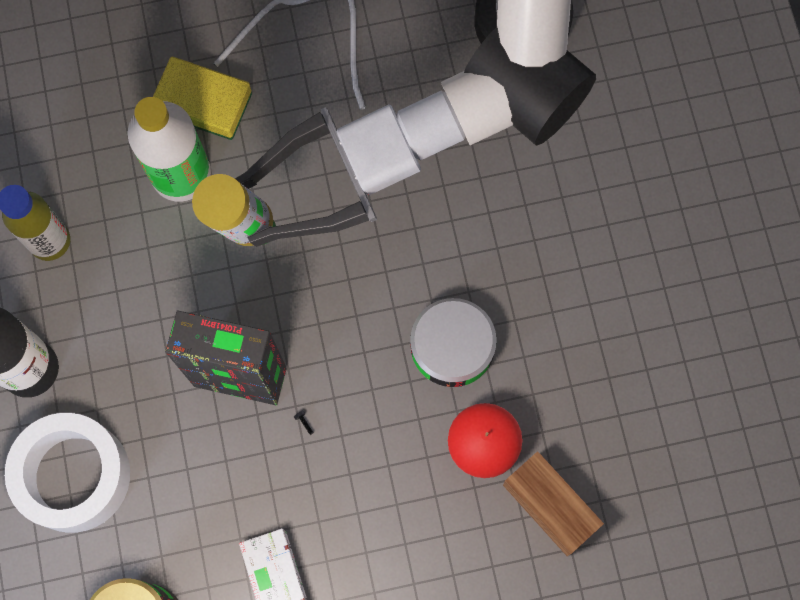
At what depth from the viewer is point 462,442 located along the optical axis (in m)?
1.299

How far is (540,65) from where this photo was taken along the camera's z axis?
1.144 meters

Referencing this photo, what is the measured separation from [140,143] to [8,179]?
0.210 m

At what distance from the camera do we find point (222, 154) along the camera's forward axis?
144.0cm

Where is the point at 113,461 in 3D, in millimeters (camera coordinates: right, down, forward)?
(-274, 154, 1312)

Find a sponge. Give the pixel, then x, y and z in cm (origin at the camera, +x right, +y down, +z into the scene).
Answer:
(205, 96), at (-20.2, -21.2, 142.7)

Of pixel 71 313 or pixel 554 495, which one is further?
pixel 71 313

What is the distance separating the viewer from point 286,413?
1.370 m

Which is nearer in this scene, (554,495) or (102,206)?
(554,495)

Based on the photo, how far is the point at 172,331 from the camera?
4.014 feet

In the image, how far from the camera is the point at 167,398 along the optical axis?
137.5cm

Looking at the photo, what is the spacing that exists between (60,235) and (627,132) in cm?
59.4

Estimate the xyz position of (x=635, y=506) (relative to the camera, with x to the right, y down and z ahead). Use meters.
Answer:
(0.230, 0.202, 1.342)

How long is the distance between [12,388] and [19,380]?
0.028 m

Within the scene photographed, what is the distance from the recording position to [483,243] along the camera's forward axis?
4.631ft

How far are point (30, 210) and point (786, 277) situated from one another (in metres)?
0.754

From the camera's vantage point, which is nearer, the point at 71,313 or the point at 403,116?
the point at 403,116

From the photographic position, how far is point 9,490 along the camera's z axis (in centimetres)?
130.6
